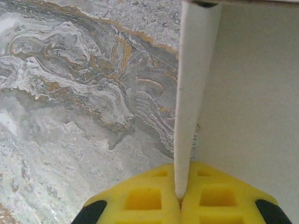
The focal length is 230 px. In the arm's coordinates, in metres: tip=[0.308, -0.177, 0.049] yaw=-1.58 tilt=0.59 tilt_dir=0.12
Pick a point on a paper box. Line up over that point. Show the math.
Paper box: pixel (280, 95)
Going straight down, the gripper lands at: (184, 161)
Error right in the picture: about 0.050 m
Error up in the picture: about 0.034 m
Picture right, in the arm's axes = (cos(yaw), sin(yaw)) = (cos(-1.58), sin(-1.58)) = (-0.009, -1.000)
Picture up, in the arm's axes = (-sin(yaw), cos(yaw)) = (1.000, -0.009)
Move = error right * picture right + error up * picture up = 0.050 * (-0.009, -1.000) + 0.034 * (1.000, -0.009) = (0.034, -0.050) m
Target = tip + move = (0.308, -0.177) + (0.034, -0.050) = (0.342, -0.227) m
Length of the move = sqrt(0.034^2 + (-0.050)^2) = 0.060 m
Lined up already (within 0.02 m)? 0.060 >= 0.02, so no
